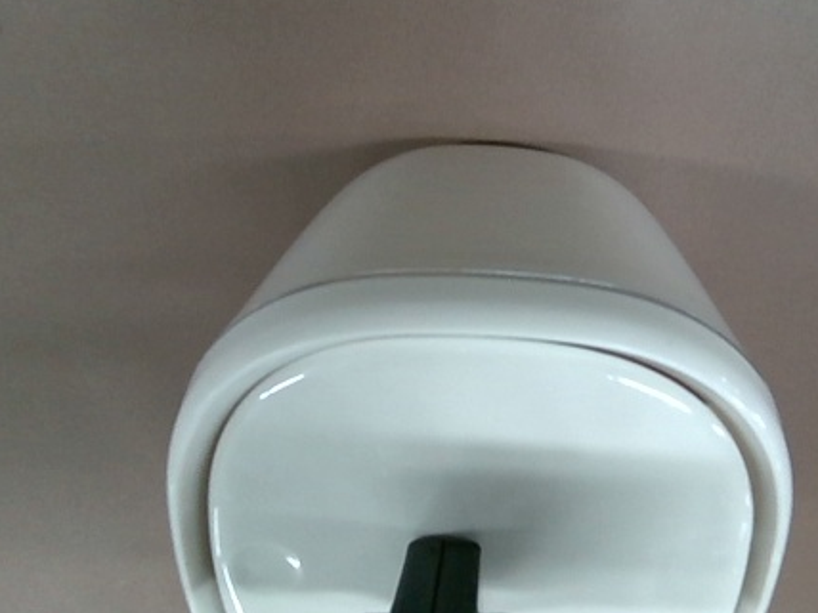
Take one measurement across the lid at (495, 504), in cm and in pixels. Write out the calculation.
Physical size ≈ 10.9 cm
Endpoints: (209, 496), (751, 512)
Apparent size = √((751 − 209)² + (512 − 496)²) = 542 px
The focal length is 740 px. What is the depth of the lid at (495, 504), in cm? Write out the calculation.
Distance = focal length × physical size / apparent size = 740 × 10.9 / 542 = 14.9 cm
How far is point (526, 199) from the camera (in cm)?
19.1
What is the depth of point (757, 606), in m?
0.162
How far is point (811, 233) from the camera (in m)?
0.266
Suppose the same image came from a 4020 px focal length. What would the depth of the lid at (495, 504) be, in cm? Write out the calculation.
Distance = focal length × physical size / apparent size = 4020 × 10.9 / 542 = 80.8 cm
